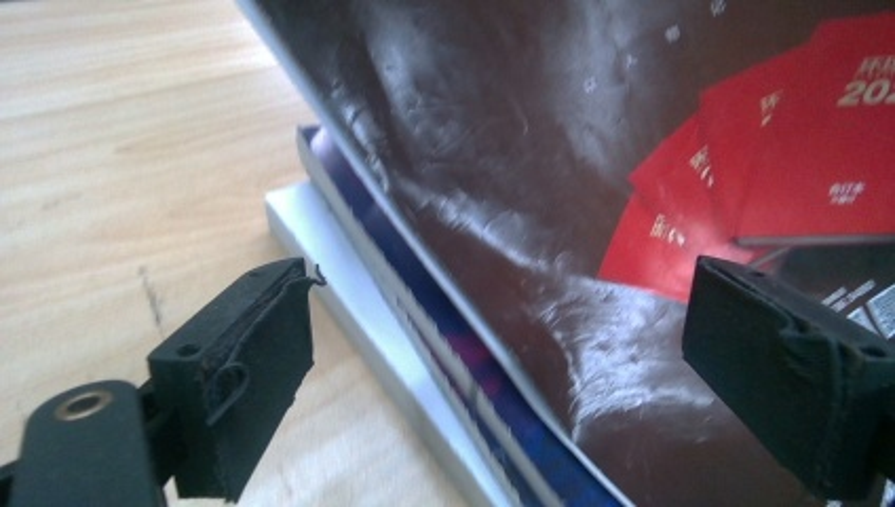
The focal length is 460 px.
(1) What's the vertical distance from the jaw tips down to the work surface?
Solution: I'd estimate 7.3 cm.
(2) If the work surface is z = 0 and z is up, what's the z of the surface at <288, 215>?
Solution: It's 2.2 cm up.
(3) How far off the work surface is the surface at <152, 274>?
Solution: It's 0.0 cm up.
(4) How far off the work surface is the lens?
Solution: The camera is at 16.2 cm.
